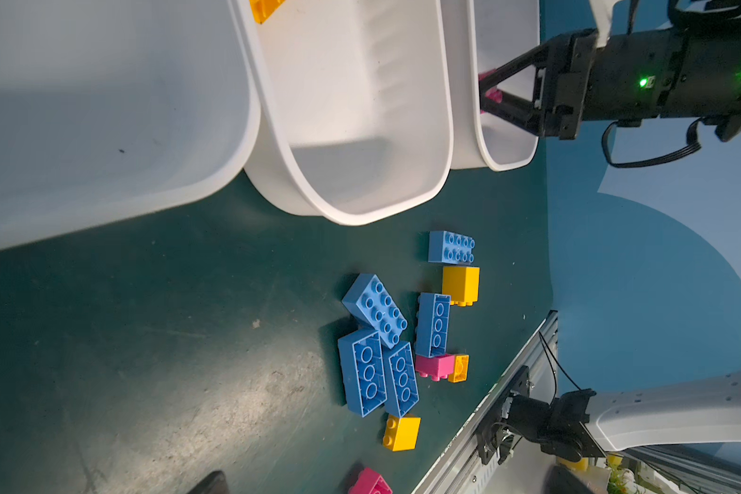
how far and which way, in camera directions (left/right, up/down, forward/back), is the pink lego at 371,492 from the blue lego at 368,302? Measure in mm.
right 1 mm, down 168 mm and forward 31 mm
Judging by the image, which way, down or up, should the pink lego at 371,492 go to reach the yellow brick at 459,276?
up
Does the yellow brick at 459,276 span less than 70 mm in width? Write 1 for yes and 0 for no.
1
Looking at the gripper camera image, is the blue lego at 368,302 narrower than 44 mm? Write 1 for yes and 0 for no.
1
